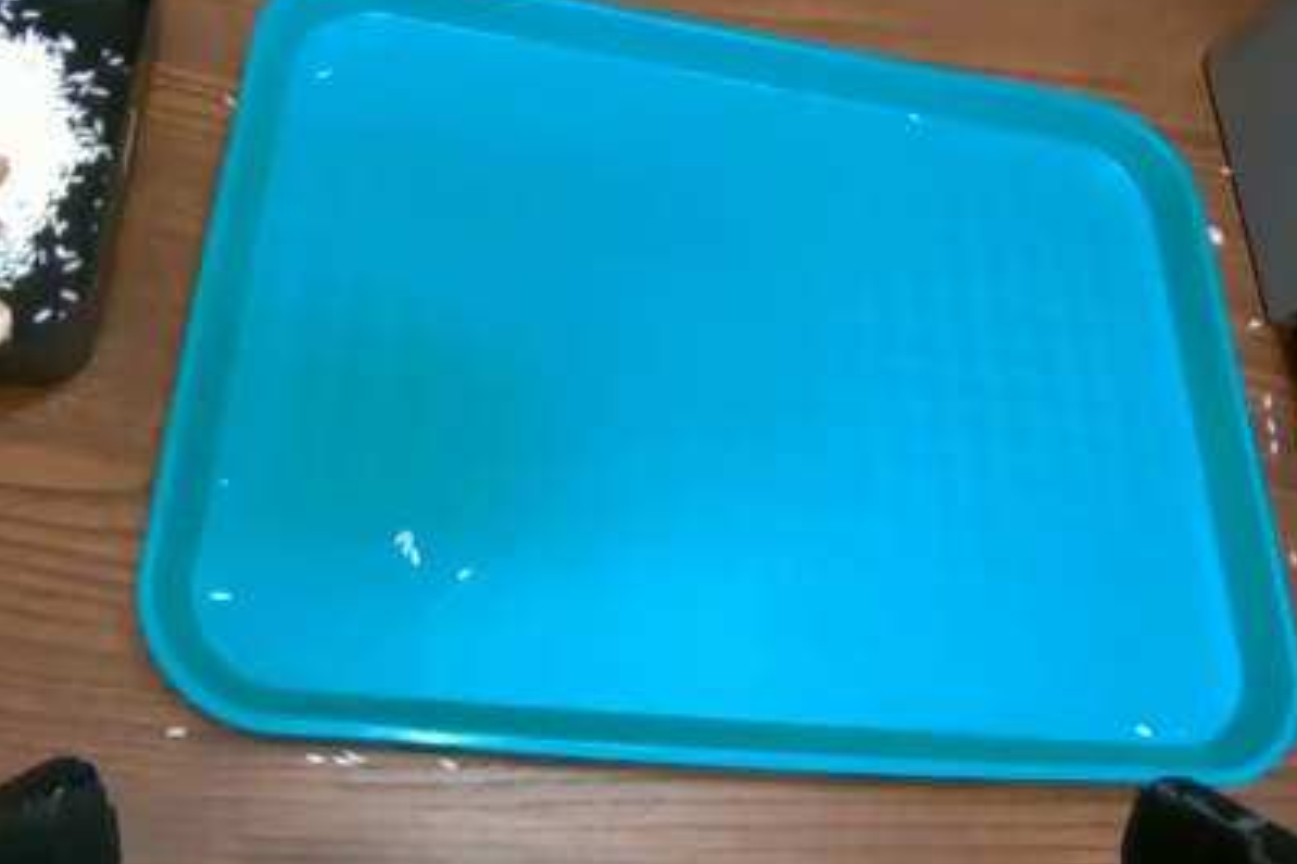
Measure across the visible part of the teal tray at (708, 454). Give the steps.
Actual span ≈ 41.3 cm
Edges: (187, 339), (1247, 415)
Apparent span = √((1247 − 187)² + (415 − 339)²) = 1063 px
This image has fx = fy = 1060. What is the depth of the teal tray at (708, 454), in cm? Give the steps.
Distance = focal length × actual span ÷ apparent span = 1060 × 41.3 ÷ 1063 = 41.2 cm
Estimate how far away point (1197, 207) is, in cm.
47.5
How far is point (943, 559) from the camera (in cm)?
39.4
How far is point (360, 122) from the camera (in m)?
0.408
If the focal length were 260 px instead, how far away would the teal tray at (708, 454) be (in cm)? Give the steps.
Distance = focal length × actual span ÷ apparent span = 260 × 41.3 ÷ 1063 = 10.1 cm
